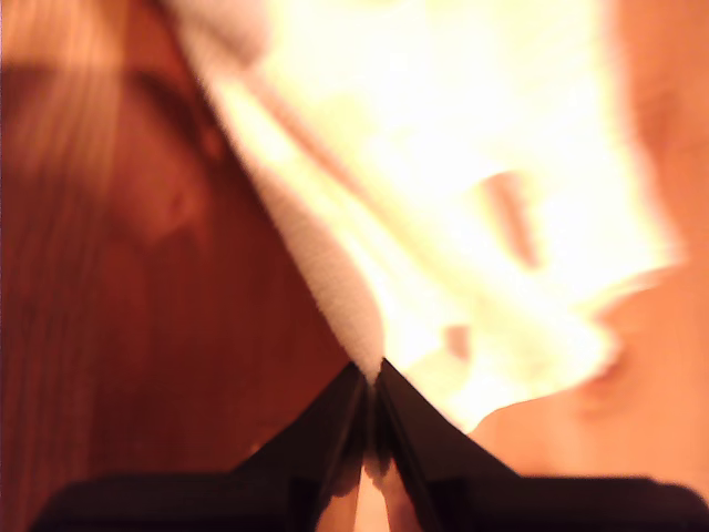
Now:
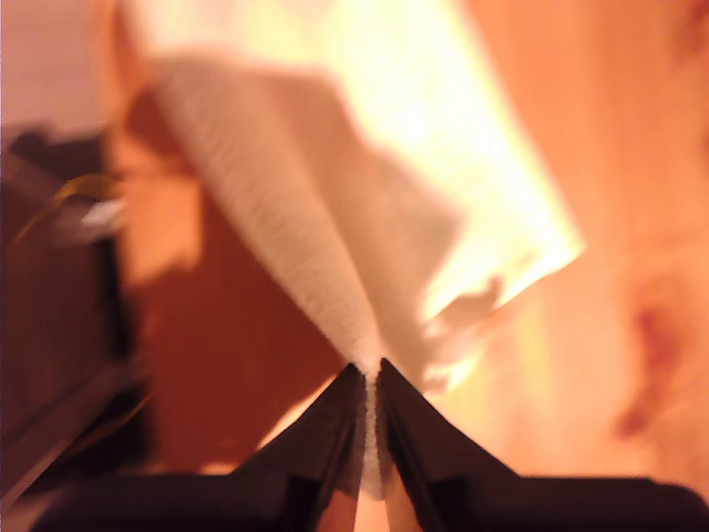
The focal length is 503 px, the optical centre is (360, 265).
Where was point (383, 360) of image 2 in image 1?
on the gripper
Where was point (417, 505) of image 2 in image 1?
on the gripper
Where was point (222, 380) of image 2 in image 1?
out of view
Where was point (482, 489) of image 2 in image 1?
on the gripper
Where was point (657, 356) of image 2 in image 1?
out of view
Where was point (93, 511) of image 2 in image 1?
on the gripper
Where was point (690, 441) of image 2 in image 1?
out of view
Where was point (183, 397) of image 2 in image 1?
out of view
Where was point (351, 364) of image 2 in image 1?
on the gripper
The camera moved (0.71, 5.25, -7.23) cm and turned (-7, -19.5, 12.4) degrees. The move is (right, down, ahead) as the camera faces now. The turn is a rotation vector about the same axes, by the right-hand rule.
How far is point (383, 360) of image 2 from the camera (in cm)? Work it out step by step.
Same point in image 1: it moves with the camera, so can't triangulate
Estimated depth ≈ 12.7 cm
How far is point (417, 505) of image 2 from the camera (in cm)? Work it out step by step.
Same point in image 1: it moves with the camera, so can't triangulate
Estimated depth ≈ 8.0 cm
